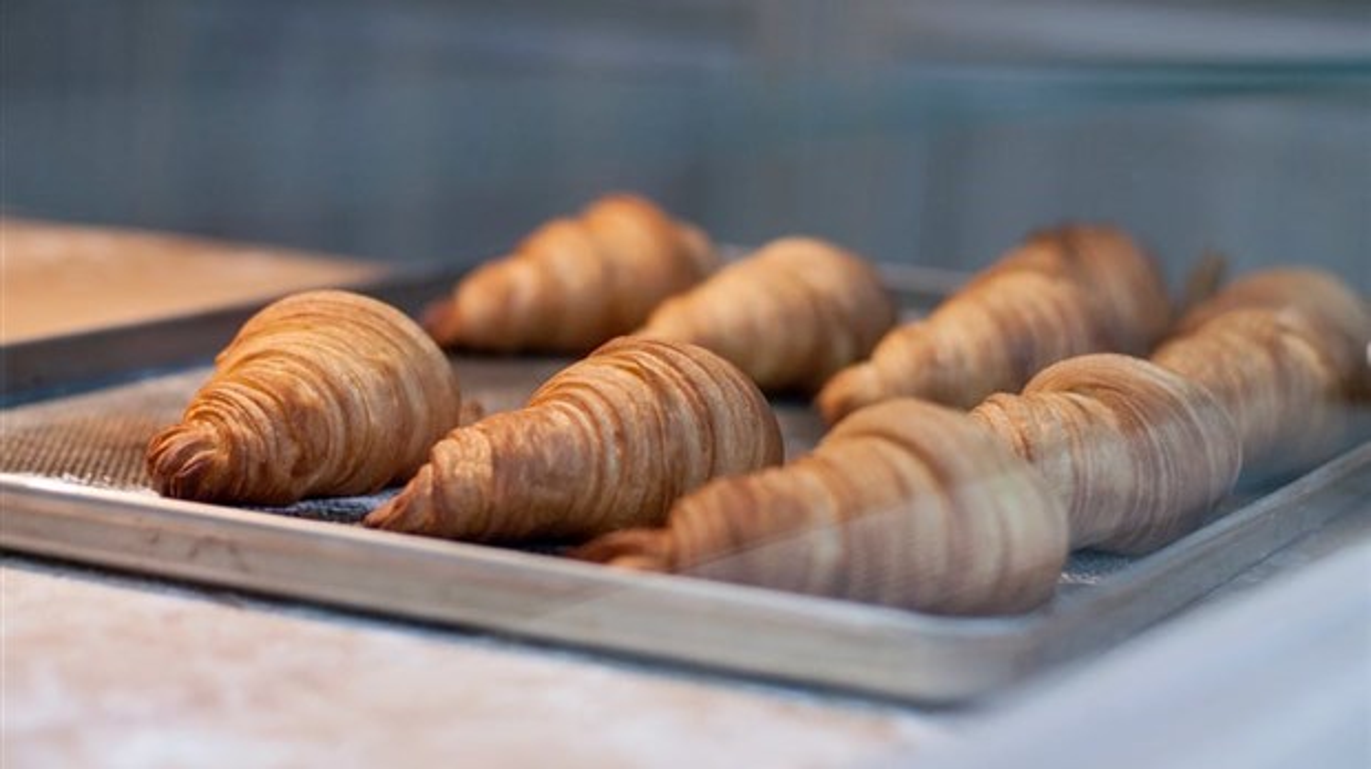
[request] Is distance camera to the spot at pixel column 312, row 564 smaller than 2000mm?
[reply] yes
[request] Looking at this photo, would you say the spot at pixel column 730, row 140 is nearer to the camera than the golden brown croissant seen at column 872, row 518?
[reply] no
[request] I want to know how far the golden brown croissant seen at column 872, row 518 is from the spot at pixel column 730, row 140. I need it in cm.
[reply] 30.8cm
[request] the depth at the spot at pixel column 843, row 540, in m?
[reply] 0.911m
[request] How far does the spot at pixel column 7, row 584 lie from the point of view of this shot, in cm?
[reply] 98.5cm
